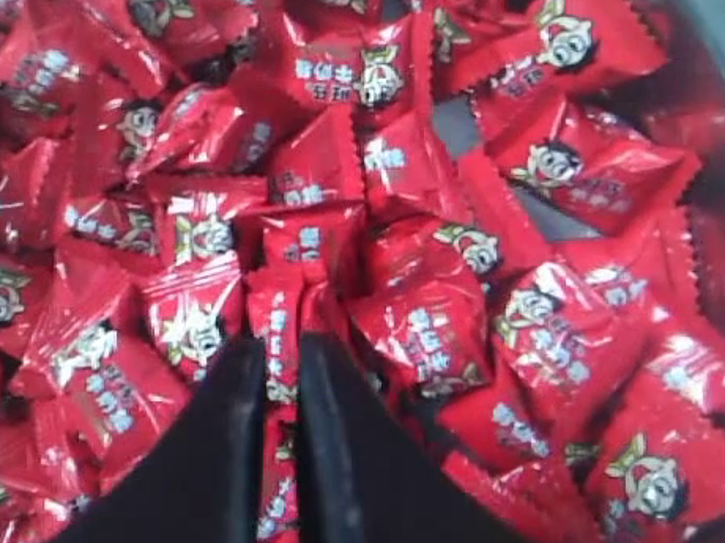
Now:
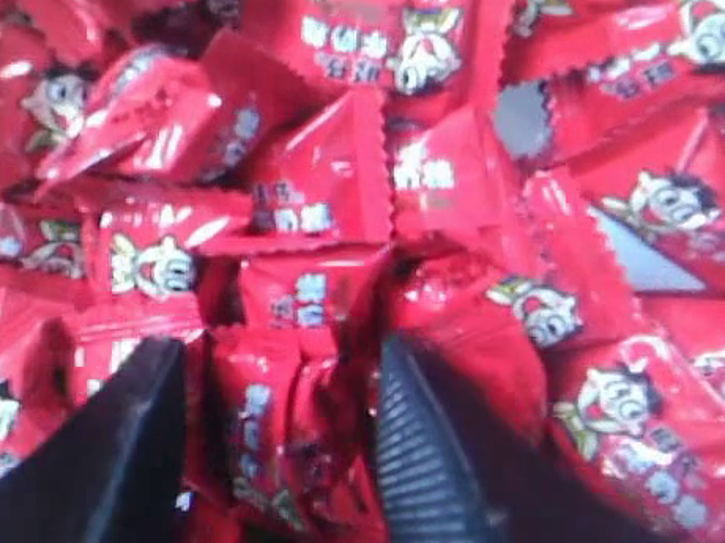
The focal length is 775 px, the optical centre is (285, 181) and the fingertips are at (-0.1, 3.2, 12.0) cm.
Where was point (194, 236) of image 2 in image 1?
[230, 212]
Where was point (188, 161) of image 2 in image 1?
[224, 157]
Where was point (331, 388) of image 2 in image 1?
[327, 305]
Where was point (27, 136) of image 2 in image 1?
[119, 150]
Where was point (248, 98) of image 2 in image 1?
[261, 114]
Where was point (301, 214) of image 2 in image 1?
[302, 193]
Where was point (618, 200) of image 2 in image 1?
[520, 168]
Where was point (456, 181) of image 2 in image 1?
[406, 162]
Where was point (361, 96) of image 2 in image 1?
[337, 109]
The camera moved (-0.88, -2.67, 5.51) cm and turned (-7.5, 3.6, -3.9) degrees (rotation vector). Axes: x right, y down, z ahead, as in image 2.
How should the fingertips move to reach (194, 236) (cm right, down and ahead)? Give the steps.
Match in image 1: (230, 212)
Lens distortion: small
Corrected for the turn = (230, 212) rotated by (7.5, -3.6, 3.9) degrees = (182, 105)
Parallax in y = 105 − 236 = -131 px
Pixels from centre = 105 − 181 = -76 px
Depth = (focal length × move down − pixels from centre × move ahead) ÷ parallax = (775 × (-2.67) − (-76) × 5.51) ÷ (-131) = (-2069.25 − (-418.76)) ÷ (-131) = -1650.49 ÷ (-131) = 12.6 cm
Right of the camera = (x − centre x) × depth ÷ focal length = (194 − 285) × 12.6 ÷ 775 = -1.5 cm
Down from the camera = (y − centre y) × depth ÷ focal length = (236 − 181) × 12.6 ÷ 775 = 0.9 cm
Offset = (right, down, depth) − fingertips = (-1.5, 0.9, 12.6) − (-0.1, 3.2, 12.0) = (-1.4, -2.3, 0.6) cm
Between the fingers? no
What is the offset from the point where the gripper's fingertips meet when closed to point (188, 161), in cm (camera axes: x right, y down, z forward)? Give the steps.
Match in image 1: (224, 157)
Lens distortion: small
Corrected for the turn = (224, 157) rotated by (7.5, -3.6, 3.9) degrees = (179, 48)
Parallax in y = 48 − 161 = -113 px
Pixels from centre = 48 − 181 = -133 px
Depth = (focal length × move down − pixels from centre × move ahead) ÷ parallax = (775 × (-2.67) − (-133) × 5.51) ÷ (-113) = (-2069.25 − (-732.83)) ÷ (-113) = -1336.42 ÷ (-113) = 11.8 cm
Right of the camera = (x − centre x) × depth ÷ focal length = (188 − 285) × 11.8 ÷ 775 = -1.5 cm
Down from the camera = (y − centre y) × depth ÷ focal length = (161 − 181) × 11.8 ÷ 775 = -0.3 cm
Offset = (right, down, depth) − fingertips = (-1.5, -0.3, 11.8) − (-0.1, 3.2, 12.0) = (-1.4, -3.5, -0.2) cm
Between the fingers? no
